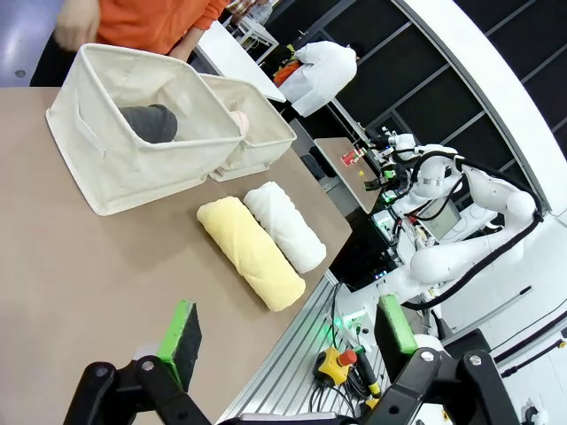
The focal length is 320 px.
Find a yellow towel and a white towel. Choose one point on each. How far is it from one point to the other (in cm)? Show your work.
Yellow towel: at (244, 243), depth ≈ 52.7 cm
White towel: at (268, 203), depth ≈ 66.6 cm
Gap across the image ≈ 8.0 cm
Depth gap = 66.6 − 52.7 = 13.9 cm
Total distance = √(gap across the image² + depth gap²) = √(8.0² + 13.9²) = 16.0 cm
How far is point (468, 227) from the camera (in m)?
3.746
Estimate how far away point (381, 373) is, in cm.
100.3
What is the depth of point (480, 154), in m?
3.783
